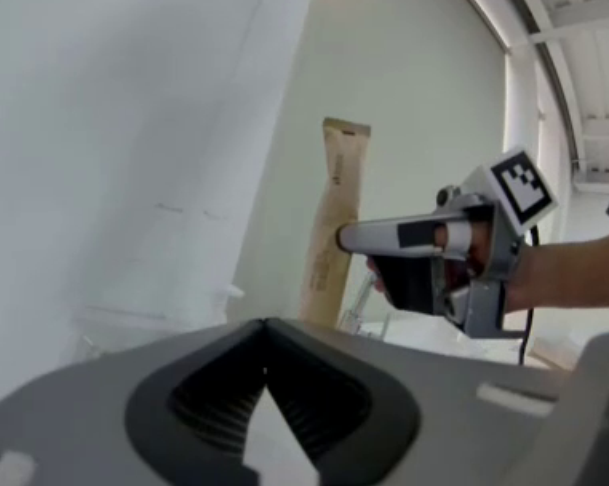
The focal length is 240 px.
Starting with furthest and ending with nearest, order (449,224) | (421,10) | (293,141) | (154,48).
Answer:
(421,10), (293,141), (154,48), (449,224)

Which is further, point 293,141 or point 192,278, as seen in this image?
point 293,141

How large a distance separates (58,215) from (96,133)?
0.460ft

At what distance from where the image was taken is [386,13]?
0.63 metres

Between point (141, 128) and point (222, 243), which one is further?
point (222, 243)

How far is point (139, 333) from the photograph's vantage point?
32.5 cm

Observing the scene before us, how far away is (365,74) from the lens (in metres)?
0.63

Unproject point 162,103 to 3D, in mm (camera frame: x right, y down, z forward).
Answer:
(-210, -209, 281)

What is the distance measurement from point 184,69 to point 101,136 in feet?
0.55

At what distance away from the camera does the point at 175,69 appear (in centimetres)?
27.5

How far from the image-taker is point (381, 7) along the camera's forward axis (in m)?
0.61

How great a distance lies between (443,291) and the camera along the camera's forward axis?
23.3cm

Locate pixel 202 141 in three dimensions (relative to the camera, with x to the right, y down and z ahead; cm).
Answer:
(-15.6, -15.6, 32.6)

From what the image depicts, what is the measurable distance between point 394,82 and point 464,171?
0.56 m

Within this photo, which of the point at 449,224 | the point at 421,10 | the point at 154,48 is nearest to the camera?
the point at 449,224

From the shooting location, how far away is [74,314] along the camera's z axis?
28.2cm

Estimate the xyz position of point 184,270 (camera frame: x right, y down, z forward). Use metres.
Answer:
(-0.193, 0.051, 0.364)

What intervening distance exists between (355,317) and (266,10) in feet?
2.04

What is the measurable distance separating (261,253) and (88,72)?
1.696 ft

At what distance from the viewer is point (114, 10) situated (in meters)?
0.20

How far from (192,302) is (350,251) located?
0.983 feet

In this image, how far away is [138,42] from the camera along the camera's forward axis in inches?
9.21
